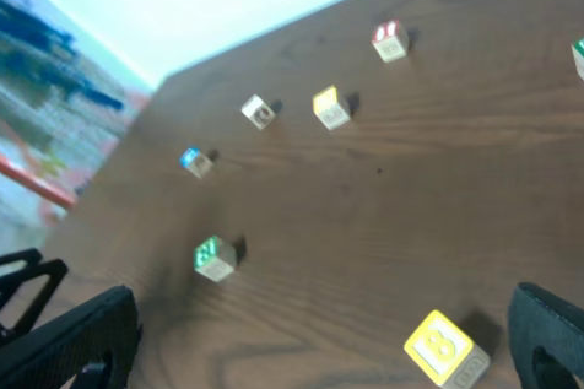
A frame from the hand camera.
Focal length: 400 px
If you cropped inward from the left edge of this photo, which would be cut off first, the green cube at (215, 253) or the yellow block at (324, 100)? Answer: the green cube
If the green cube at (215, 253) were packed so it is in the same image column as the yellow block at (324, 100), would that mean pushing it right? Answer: yes
